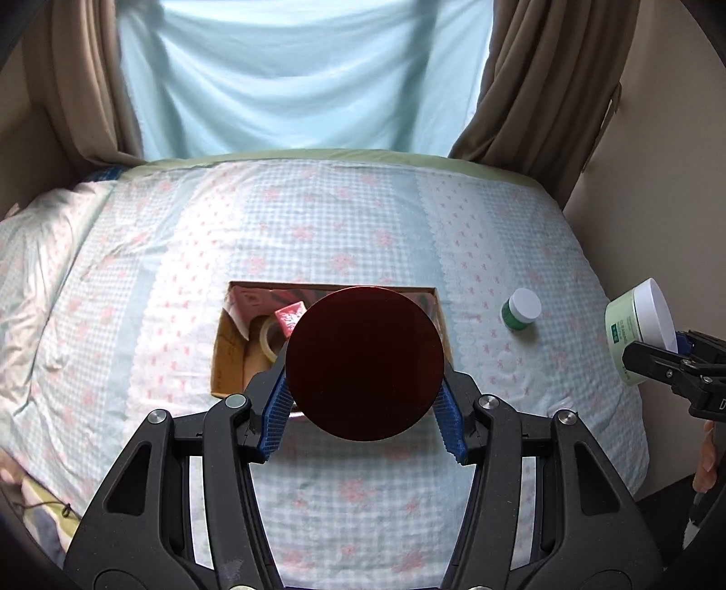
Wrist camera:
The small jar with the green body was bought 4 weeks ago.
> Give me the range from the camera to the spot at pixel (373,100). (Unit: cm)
83.1
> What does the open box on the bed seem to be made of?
Cardboard
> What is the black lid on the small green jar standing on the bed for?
The jar's lid is white, not black.
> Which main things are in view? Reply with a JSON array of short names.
["bed", "patterned bedding", "curtains", "open box", "tape roll", "small red packet", "dark red disc", "small lidded jar", "tilted tub", "gripper", "wall"]
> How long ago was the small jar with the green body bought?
It was bought 4 weeks ago.
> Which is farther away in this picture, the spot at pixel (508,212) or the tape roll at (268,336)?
spot at pixel (508,212)
